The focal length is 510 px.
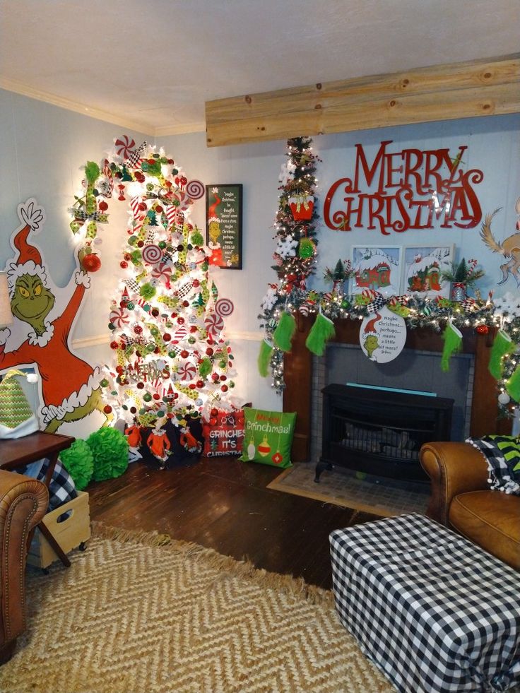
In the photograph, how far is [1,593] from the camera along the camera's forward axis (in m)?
1.98

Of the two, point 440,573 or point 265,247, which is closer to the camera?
point 440,573

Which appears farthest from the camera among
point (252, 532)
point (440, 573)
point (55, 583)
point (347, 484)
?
point (347, 484)

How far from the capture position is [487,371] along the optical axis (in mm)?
3254

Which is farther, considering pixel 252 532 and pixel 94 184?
pixel 94 184

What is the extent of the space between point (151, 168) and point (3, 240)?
119 cm

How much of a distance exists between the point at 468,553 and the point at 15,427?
225 centimetres

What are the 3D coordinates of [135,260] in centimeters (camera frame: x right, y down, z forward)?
(-93, -65, 383)

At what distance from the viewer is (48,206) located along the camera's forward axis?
3.39m

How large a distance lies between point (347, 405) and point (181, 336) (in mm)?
1353

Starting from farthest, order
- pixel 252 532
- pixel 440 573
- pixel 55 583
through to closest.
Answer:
1. pixel 252 532
2. pixel 55 583
3. pixel 440 573

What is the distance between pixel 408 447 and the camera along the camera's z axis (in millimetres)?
3412

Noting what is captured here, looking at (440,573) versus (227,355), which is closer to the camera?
(440,573)

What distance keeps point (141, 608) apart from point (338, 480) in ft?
5.79

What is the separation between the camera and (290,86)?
3.04 meters

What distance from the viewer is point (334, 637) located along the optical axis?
2158 mm

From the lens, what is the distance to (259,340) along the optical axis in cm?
419

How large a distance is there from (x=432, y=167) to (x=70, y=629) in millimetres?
3265

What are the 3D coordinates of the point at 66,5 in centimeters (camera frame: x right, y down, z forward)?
(-79, -139, 209)

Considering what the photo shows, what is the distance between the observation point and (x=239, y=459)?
13.3 ft

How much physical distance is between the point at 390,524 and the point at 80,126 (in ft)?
10.7

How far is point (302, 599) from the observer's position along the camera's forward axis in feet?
7.86

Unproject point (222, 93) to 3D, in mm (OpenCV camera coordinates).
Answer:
(-238, -1595, 3223)
